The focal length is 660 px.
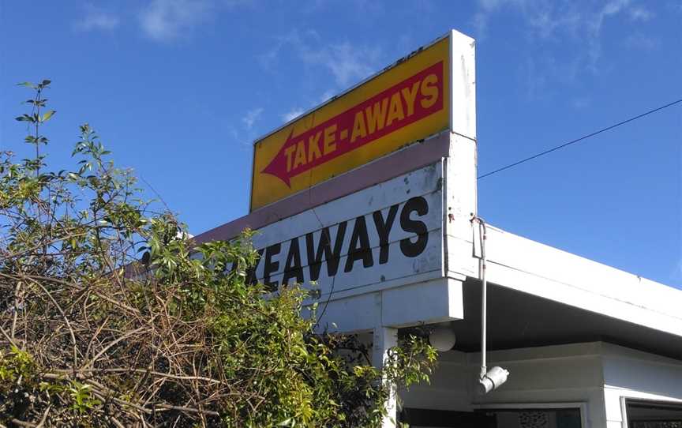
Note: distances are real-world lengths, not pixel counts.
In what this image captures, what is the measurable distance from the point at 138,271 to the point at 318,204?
91.2 inches

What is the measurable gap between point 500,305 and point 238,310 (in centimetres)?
302

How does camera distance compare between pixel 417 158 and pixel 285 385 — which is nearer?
pixel 285 385

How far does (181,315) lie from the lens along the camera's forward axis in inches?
197

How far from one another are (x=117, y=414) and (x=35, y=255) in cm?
131

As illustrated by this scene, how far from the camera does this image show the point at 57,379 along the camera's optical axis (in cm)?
379

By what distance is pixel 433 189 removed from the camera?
5.72 m

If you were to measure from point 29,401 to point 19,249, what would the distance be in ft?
4.53

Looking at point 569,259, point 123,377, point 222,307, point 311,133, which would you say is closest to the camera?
point 123,377

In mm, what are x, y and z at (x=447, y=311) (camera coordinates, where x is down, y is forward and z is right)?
(774, 5258, 849)

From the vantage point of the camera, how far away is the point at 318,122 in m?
7.78

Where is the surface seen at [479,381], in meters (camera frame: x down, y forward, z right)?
(1.42, 5.61, 1.17)

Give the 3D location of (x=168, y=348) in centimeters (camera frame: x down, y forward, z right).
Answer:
(92, 454, -118)

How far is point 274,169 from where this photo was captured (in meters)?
8.38

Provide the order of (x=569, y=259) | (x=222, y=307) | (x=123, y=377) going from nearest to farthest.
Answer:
(x=123, y=377) → (x=222, y=307) → (x=569, y=259)

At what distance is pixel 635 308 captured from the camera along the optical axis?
7.33 m

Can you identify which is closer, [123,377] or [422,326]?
[123,377]

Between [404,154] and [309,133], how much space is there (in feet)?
6.25

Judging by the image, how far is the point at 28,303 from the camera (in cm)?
470

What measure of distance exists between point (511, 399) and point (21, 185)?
707cm

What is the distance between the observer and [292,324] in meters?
5.27

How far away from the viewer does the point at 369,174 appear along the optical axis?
6.62 metres
